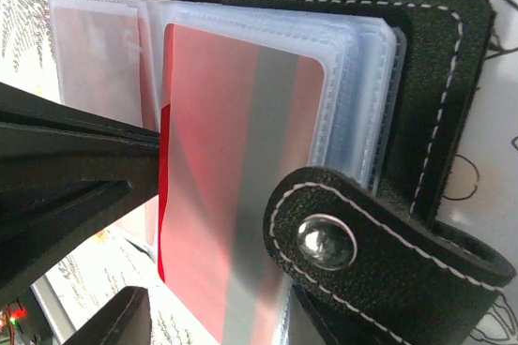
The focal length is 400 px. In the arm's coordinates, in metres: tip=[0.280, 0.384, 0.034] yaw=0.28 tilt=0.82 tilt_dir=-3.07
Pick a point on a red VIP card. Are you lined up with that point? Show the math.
Red VIP card: at (243, 86)
Going straight down, the gripper lands at: (252, 289)
Gap right in the image ≈ -0.003 m
Gap up in the image ≈ 0.051 m
Image right, in the arm's axes = (cos(yaw), sin(yaw)) = (cos(0.28), sin(0.28)) = (0.961, 0.276)
Image up, in the arm's axes = (-sin(yaw), cos(yaw)) = (-0.276, 0.961)
Move = gap right * image right + gap up * image up = -0.003 * (0.961, 0.276) + 0.051 * (-0.276, 0.961) = (-0.017, 0.048) m
Target = tip + move = (0.280, 0.384) + (-0.017, 0.048) = (0.263, 0.432) m
Length of the move = sqrt((-0.017)^2 + 0.048^2) = 0.051 m
Lined up (within 0.02 m)? 0.051 >= 0.02, so no
